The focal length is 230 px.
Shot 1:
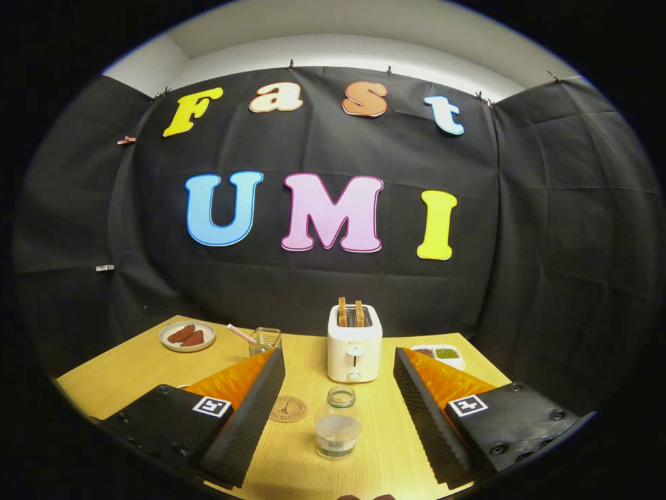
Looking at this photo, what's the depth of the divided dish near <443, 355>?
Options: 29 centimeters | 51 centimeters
51 centimeters
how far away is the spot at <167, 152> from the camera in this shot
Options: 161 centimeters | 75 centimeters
75 centimeters
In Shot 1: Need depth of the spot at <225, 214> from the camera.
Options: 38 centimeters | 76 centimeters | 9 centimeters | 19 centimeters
76 centimeters
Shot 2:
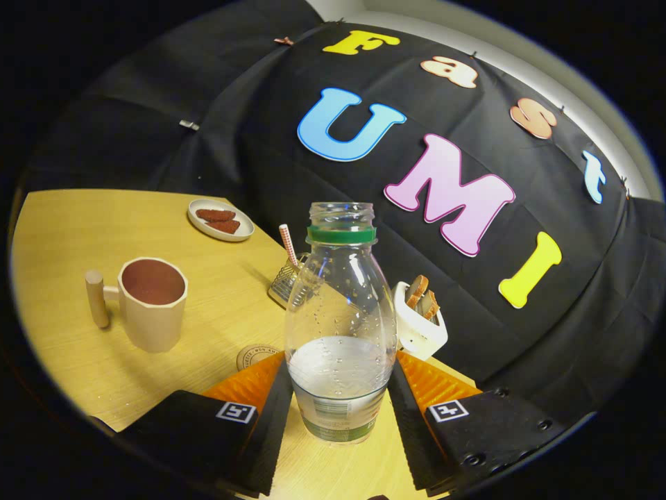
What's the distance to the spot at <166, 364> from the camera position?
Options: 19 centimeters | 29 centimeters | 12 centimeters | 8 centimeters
19 centimeters
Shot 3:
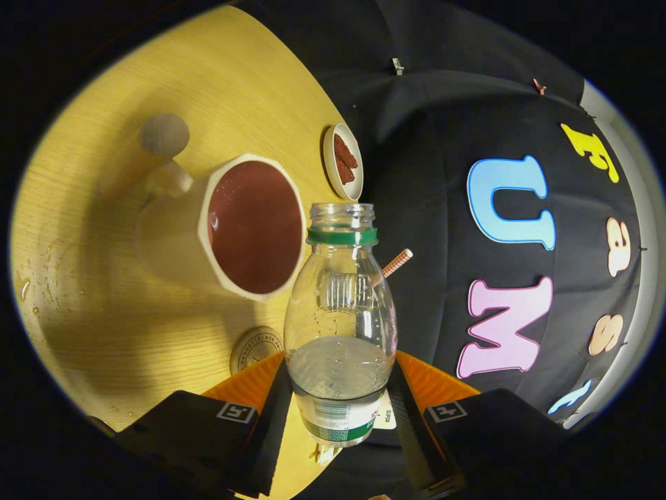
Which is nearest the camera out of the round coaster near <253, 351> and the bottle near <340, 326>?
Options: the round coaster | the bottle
the bottle
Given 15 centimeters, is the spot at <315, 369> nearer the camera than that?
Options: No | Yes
Yes
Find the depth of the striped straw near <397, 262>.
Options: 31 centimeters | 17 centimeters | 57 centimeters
31 centimeters
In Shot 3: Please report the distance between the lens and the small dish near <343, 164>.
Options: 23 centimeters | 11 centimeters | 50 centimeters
50 centimeters
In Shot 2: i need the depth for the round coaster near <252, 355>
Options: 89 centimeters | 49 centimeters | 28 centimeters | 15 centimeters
28 centimeters
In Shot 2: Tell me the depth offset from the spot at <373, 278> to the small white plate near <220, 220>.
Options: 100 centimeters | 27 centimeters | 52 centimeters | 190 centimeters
52 centimeters
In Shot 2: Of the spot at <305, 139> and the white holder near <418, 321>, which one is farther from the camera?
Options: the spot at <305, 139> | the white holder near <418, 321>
the spot at <305, 139>
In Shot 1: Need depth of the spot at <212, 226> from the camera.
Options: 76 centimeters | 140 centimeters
76 centimeters
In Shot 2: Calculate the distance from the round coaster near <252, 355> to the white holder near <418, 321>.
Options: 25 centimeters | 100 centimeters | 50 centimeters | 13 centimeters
25 centimeters
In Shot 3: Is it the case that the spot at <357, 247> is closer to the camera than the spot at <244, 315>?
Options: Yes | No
Yes
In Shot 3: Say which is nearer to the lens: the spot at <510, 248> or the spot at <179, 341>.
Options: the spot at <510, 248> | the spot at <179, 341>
the spot at <179, 341>
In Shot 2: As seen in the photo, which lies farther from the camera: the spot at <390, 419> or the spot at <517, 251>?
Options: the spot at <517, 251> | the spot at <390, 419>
the spot at <517, 251>
